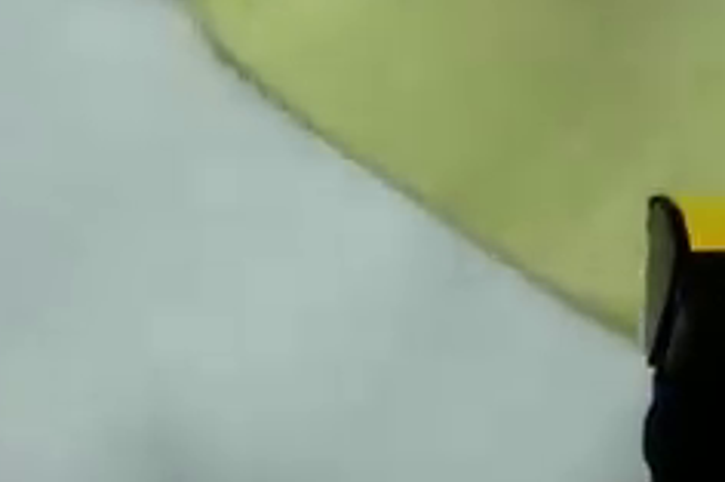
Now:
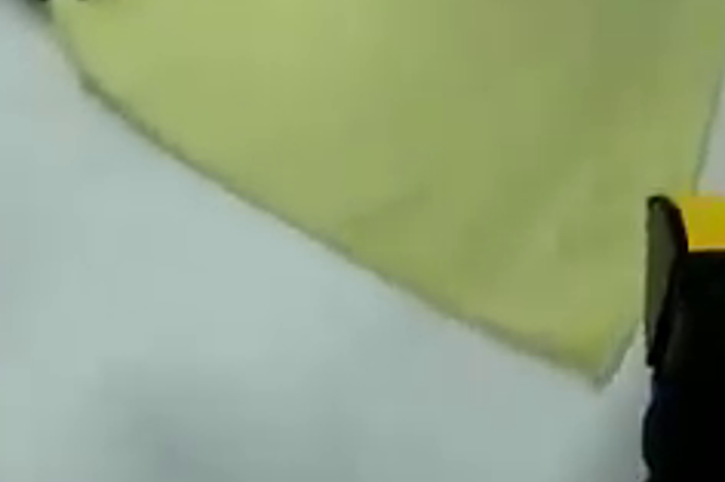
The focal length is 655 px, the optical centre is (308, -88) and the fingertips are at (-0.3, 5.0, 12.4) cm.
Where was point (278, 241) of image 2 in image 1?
[386, 207]
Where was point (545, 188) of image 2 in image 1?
[612, 182]
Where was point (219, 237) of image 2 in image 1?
[333, 197]
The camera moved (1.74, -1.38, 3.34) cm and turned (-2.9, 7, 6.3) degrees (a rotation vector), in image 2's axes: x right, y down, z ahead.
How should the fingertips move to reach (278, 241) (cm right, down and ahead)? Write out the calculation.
In image 1: (386, 207)
Lens distortion: too large to triangulate
Depth by eye ≈ 17.7 cm
Right of the camera ≈ -0.9 cm
Down from the camera ≈ 9.8 cm
Offset = (right, down, depth) - fingertips = (-0.9, 9.8, 17.7) - (-0.3, 5.0, 12.4) = (-0.6, 4.8, 5.3) cm
Would the fingertips close on that exact spot? no
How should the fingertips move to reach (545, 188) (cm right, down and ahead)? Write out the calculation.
In image 1: (612, 182)
Lens distortion: noticeable, but triangulation still works here
With the camera's turn undone = (612, 182) rotated by (2.9, -7, -6.3) degrees = (539, 104)
Disparity in y = 104 - 188 = -84 px
Pixels from centre = 104 - (-88) = 192 px
Depth = (focal length × move down - pixels from centre × move ahead) / disparity = (655 × (-1.38) - 192 × 3.34) / (-84) = (-903.9 - 641.28) / (-84) = -1545.18 / (-84) = 18.4 cm
Right of the camera ≈ 7.4 cm
Down from the camera ≈ 8.7 cm
Offset = (right, down, depth) - fingertips = (7.4, 8.7, 18.4) - (-0.3, 5.0, 12.4) = (7.7, 3.7, 6.0) cm
Would the fingertips close on that exact spot? no
